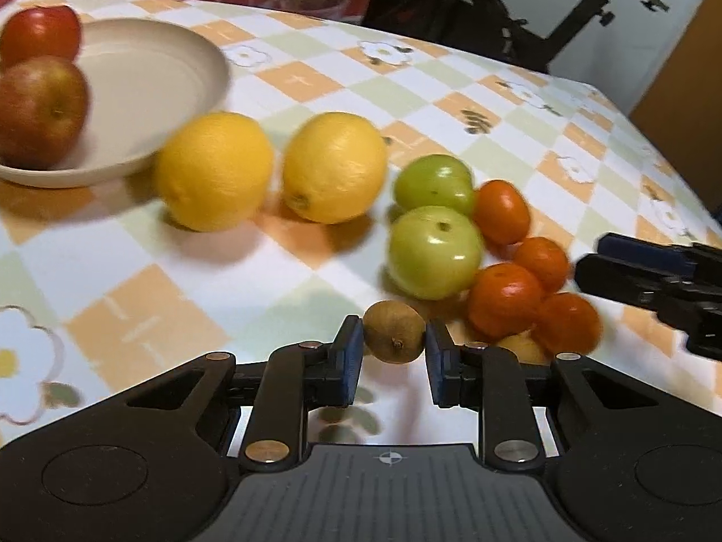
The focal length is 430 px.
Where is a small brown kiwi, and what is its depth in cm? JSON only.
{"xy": [392, 325], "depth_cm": 14.8}
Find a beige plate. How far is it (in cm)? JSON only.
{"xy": [153, 75], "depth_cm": 26.0}
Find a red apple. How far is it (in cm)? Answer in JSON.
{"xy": [55, 39], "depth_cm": 19.4}
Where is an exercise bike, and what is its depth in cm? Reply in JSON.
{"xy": [417, 0], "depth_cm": 126.5}
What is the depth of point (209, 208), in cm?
17.2
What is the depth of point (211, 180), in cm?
16.8
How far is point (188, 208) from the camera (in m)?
0.169
